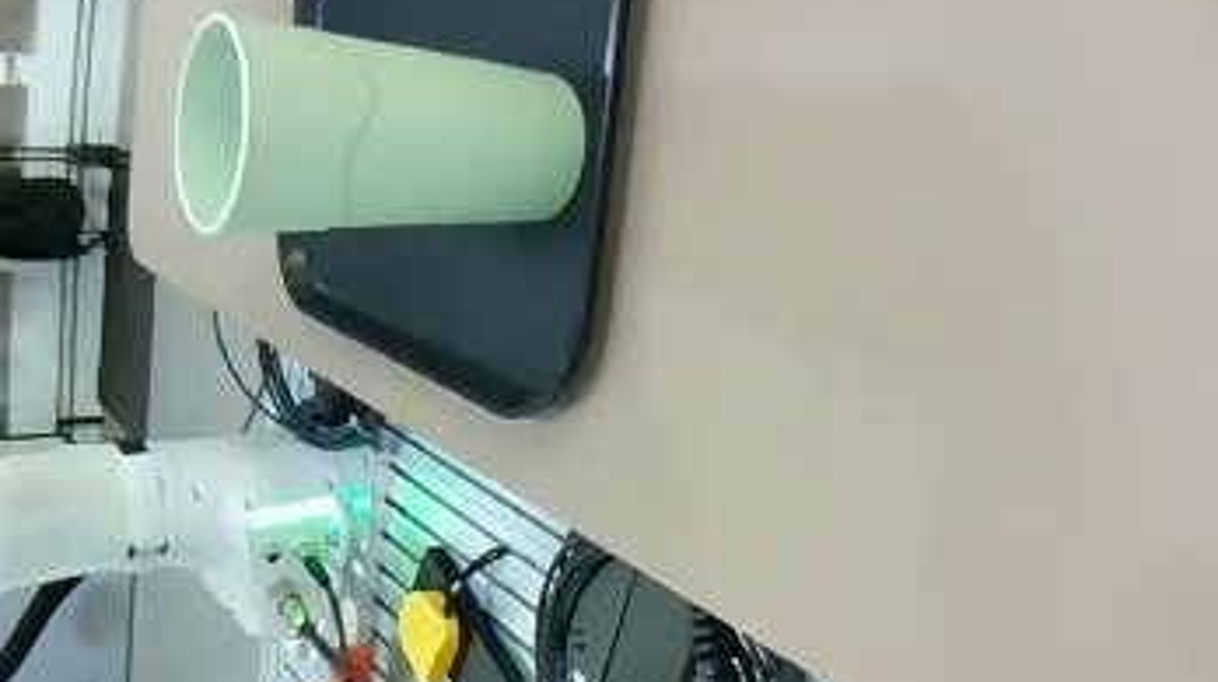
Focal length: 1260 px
Estimate how far from the lens the mint cup located at (313, 131) is. (in millimeters) No need to be exact. Digits only. -> 458
Grasp planning: width of the mint cup located at (313, 131) (millimeters)? No need to be exact. Digits only. -> 73
What is the longest measurement of the mint cup located at (313, 131) (millimeters)? No need to be exact. Digits only. -> 173
